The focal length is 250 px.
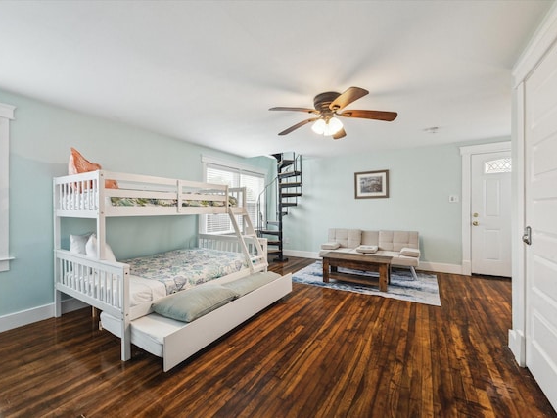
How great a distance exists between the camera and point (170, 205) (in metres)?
2.60

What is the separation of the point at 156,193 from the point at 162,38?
1356 mm

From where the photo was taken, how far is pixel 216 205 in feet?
10.3

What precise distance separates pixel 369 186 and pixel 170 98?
4.04 metres

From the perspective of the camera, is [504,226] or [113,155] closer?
[113,155]

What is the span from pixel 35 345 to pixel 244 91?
290 centimetres

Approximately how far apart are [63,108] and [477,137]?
575 cm

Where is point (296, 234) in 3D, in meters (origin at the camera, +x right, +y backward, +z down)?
(0.40, -6.02, 0.60)

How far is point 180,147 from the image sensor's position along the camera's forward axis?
4.00 m

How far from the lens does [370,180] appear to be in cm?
520

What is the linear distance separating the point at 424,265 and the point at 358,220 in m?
1.41

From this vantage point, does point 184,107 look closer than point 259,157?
Yes

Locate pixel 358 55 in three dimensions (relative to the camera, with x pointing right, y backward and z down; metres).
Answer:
(0.58, -1.88, -1.13)

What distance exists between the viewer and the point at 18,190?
2388 mm

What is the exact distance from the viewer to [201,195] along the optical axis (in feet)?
9.39

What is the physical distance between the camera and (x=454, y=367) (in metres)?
1.86

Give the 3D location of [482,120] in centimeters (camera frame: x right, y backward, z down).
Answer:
(263, -339, -114)

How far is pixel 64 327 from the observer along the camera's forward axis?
7.81 ft

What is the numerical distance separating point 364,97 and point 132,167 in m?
3.01

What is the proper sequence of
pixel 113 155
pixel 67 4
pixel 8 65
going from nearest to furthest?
pixel 67 4
pixel 8 65
pixel 113 155

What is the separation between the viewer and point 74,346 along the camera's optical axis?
2060 millimetres

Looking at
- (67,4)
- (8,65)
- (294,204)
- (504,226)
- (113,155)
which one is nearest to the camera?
(67,4)

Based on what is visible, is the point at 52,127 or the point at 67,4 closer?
the point at 67,4
